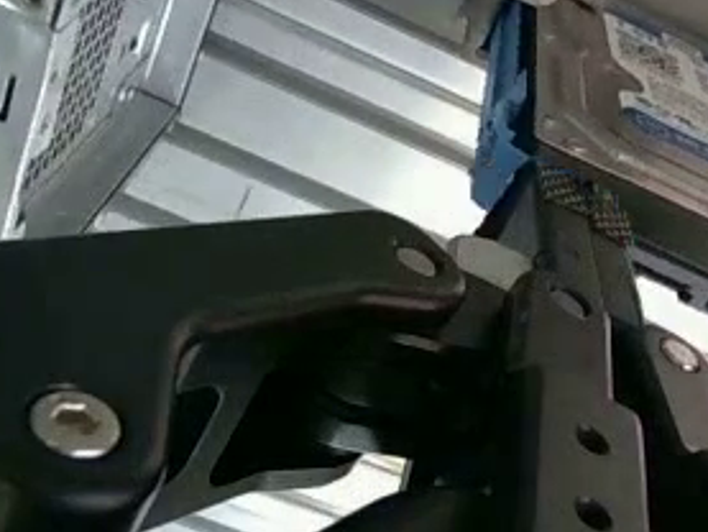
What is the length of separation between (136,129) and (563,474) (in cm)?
29.8

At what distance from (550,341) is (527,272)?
0.02 metres

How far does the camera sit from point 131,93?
14.41 inches

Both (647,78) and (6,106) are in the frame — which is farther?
(647,78)

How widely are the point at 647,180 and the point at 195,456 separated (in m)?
0.15

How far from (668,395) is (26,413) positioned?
7.0 cm

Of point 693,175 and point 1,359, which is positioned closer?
point 1,359

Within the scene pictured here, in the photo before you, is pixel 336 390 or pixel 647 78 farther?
pixel 647 78

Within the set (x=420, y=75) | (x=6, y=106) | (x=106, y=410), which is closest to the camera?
(x=106, y=410)

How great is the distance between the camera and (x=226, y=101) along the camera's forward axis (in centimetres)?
39.3

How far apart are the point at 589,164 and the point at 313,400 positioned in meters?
0.12

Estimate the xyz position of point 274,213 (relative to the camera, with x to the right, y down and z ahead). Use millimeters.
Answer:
(-31, -21, 417)

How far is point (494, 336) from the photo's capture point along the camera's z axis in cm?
11.7

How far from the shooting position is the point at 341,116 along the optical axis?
1.276 feet

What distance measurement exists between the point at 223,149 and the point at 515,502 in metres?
0.34

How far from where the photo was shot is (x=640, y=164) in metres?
0.22

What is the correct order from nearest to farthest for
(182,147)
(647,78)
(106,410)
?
(106,410)
(647,78)
(182,147)

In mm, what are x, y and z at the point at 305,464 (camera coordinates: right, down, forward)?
(-5, 21, 108)

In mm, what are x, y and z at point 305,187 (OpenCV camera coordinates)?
(-18, -30, 407)

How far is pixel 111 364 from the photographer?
82 millimetres

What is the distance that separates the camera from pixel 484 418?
4.17 inches

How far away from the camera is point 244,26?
37.6 cm

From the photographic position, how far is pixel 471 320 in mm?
118
